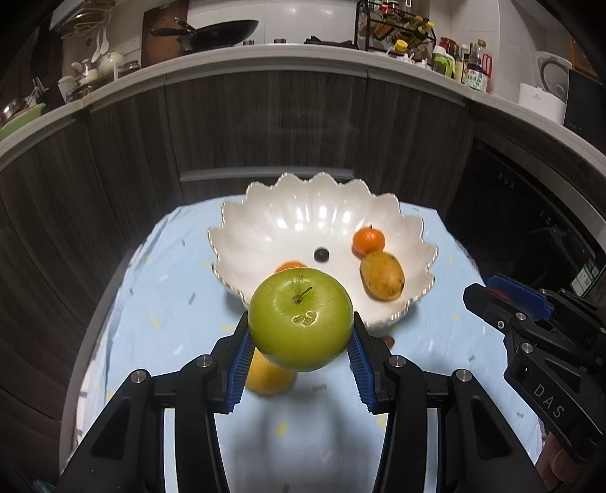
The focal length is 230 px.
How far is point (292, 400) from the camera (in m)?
0.192
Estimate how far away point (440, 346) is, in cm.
22.9
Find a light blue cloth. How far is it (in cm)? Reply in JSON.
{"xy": [312, 437], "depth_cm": 16.5}
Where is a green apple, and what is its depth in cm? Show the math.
Location: (299, 310)
Opposite edges: (247, 319), (353, 319)
Span in the image = 353 - 247 = 106 px
Actual span ≈ 4.4 cm
Depth = focal length · actual span / span in the image = 230 · 4.4 / 106 = 9.5 cm
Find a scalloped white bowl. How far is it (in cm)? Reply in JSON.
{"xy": [280, 223], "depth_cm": 36.1}
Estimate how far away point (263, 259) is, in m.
0.317
